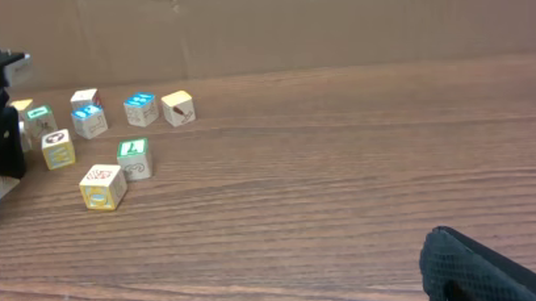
To fit around the yellow cube @ (57, 145), the fingers should spread 1.3 inches.
